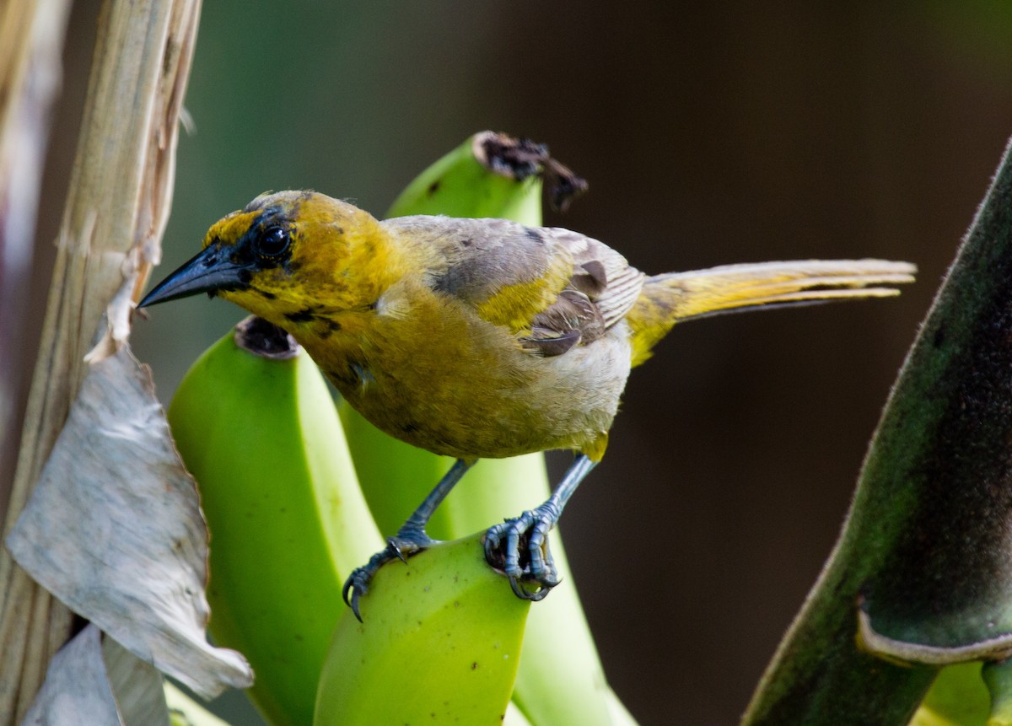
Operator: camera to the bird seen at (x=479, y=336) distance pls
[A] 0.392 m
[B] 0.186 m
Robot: A
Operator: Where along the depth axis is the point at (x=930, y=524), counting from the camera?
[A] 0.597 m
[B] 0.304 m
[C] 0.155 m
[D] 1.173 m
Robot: B
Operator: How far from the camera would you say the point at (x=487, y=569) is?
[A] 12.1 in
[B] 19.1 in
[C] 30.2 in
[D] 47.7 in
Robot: A
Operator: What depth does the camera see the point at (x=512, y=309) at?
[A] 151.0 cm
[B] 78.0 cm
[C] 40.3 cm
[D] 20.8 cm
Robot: C
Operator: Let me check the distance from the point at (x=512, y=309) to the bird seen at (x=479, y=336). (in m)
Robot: 0.015 m
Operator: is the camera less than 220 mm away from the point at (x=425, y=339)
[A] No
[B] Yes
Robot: A
